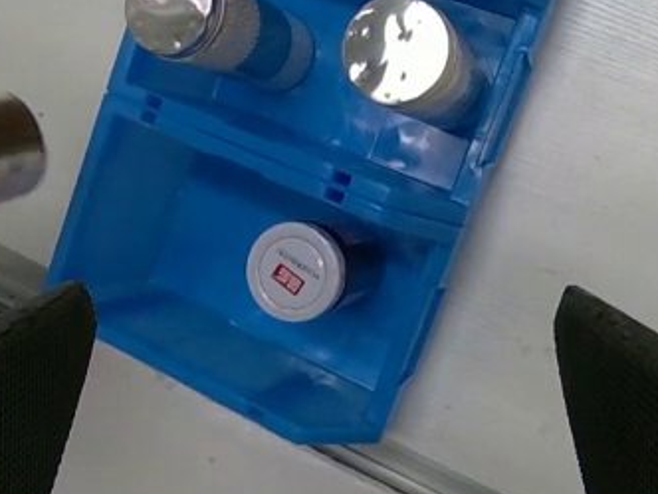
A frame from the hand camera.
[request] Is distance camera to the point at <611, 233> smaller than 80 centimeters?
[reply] Yes.
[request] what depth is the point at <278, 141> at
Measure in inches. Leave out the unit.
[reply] 18.5
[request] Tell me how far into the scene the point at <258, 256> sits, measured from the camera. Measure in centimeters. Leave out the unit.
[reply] 48.5
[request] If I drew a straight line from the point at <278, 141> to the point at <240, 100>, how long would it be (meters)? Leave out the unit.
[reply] 0.130
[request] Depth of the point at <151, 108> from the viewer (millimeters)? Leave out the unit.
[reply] 490
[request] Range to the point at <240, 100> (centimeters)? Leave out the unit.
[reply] 58.6
